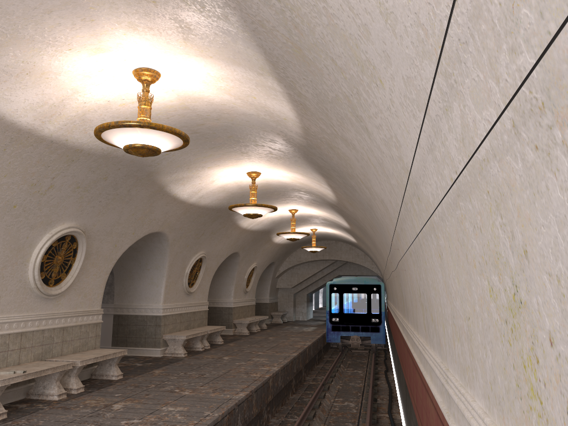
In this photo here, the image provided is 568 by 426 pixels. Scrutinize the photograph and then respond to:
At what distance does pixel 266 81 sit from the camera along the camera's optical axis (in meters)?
4.78

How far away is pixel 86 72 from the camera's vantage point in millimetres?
5331

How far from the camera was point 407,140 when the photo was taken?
2.14 meters

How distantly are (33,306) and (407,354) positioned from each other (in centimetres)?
562

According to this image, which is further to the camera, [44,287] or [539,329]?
[44,287]

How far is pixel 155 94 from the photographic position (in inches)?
238

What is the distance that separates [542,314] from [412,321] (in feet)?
15.1

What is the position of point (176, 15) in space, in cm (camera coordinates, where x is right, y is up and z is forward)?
(-90, 164, 410)

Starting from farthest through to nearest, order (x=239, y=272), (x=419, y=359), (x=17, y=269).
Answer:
1. (x=239, y=272)
2. (x=17, y=269)
3. (x=419, y=359)

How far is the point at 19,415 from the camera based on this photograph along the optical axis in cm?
632

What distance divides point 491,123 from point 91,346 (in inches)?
368

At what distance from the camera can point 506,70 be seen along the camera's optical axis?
2.84 feet

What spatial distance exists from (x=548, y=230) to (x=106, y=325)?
41.6ft

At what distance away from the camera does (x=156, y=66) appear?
17.5 feet

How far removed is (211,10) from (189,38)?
832 mm

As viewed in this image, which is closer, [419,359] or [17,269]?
[419,359]

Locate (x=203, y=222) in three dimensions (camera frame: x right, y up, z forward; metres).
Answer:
(-2.02, -0.24, 12.41)

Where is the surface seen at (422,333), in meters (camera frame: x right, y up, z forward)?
(1.16, -1.00, 4.09)

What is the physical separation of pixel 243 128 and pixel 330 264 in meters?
18.7

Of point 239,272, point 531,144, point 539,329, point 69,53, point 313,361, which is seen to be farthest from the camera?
point 239,272

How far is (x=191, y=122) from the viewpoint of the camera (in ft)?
23.2

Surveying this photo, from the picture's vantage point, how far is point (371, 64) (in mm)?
2090

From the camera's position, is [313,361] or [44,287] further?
[313,361]
